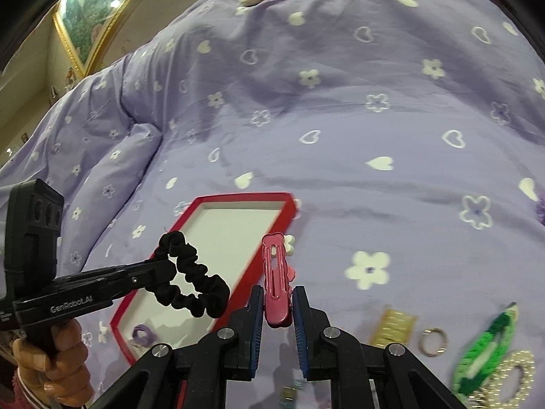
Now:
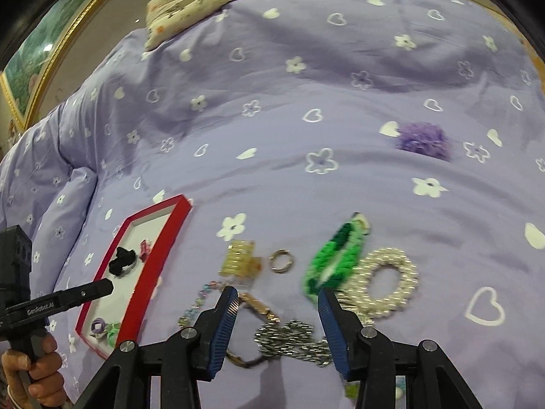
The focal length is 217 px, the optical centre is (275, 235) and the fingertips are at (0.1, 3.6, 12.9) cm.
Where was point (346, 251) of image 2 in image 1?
[497, 348]
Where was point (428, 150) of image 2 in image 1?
out of view
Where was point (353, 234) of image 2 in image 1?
[507, 329]
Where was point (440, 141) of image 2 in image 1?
out of view
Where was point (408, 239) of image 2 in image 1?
[534, 340]
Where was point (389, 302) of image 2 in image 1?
[511, 407]
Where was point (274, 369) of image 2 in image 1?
out of view
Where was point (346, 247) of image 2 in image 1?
[497, 343]
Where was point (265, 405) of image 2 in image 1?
out of view
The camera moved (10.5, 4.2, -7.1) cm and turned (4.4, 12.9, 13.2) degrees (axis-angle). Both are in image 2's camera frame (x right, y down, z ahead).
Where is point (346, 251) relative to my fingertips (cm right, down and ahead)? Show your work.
Match in image 1: (497, 348)
Lens distortion: too large to triangulate
Estimated depth ≈ 18.1 cm
Right of the camera ≈ 6.2 cm
Down from the camera ≈ 1.4 cm
Offset = (right, down, depth) - fingertips = (6.2, 1.4, 18.1) - (0.1, 3.6, 12.9) = (6.1, -2.2, 5.2) cm
Between the fingers? no
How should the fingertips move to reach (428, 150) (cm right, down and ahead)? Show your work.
Match in image 1: out of view, so can't triangulate
Estimated depth ≈ 20.2 cm
Right of the camera ≈ 18.8 cm
Down from the camera ≈ -10.5 cm
Offset = (right, down, depth) - fingertips = (18.8, -10.5, 20.2) - (0.1, 3.6, 12.9) = (18.7, -14.1, 7.3) cm
Between the fingers? no
